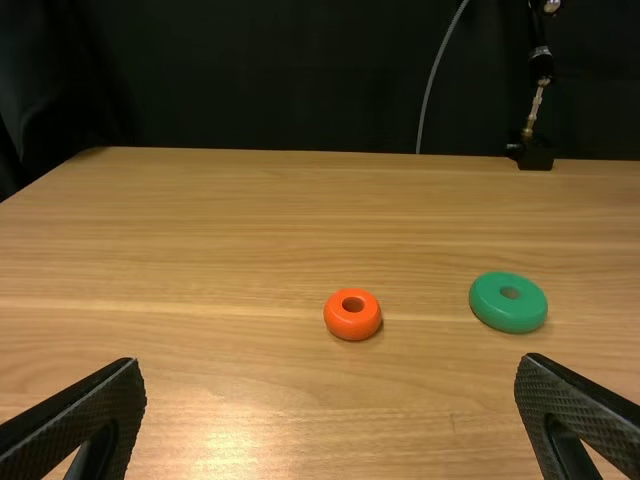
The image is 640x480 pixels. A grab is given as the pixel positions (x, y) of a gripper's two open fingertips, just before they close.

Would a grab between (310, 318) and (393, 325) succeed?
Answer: Yes

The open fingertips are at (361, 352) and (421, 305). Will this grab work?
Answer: No

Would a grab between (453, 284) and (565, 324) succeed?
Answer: Yes

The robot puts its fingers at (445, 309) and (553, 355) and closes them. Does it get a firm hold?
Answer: No

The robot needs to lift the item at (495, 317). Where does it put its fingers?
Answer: [[456, 289], [558, 326]]

